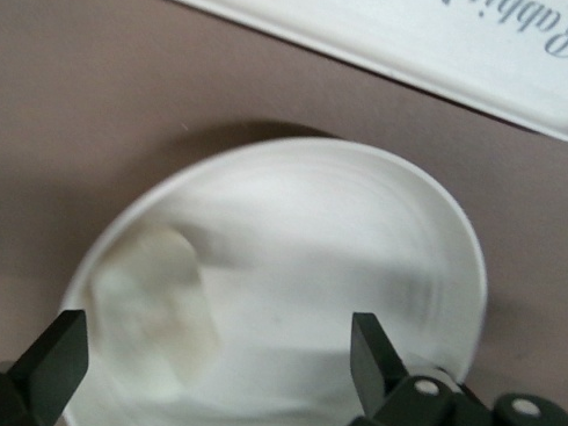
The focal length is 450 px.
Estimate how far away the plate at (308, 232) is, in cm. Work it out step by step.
Real span ~ 18.9 cm
Edges: (68, 290), (485, 290)
Span in the image = 485 - 68 = 417 px
Distance from the camera = focal length * real span / span in the image = 450 * 18.9 / 417 = 20.4 cm
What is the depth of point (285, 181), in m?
0.20
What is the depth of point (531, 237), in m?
0.24
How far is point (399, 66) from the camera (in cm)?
19.4
